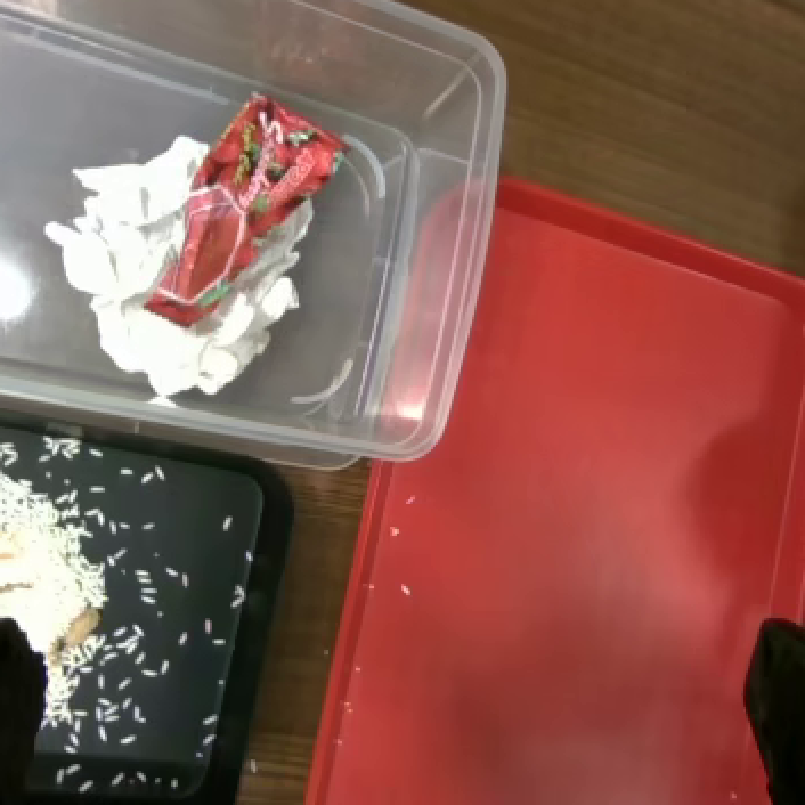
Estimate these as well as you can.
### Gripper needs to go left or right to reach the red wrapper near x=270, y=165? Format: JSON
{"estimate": "left"}

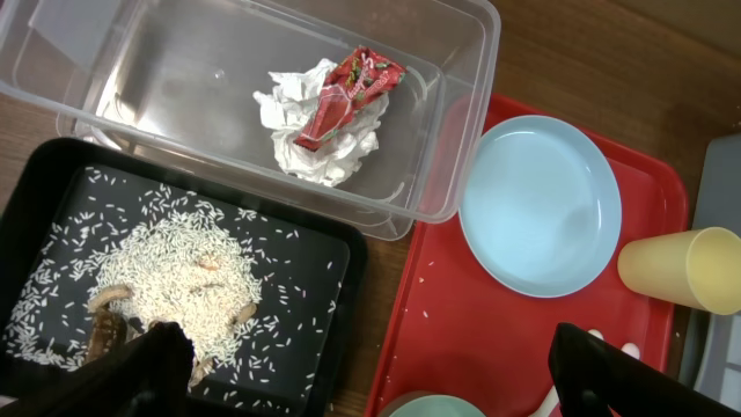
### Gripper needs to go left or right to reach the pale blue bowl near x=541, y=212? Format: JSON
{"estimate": "right"}

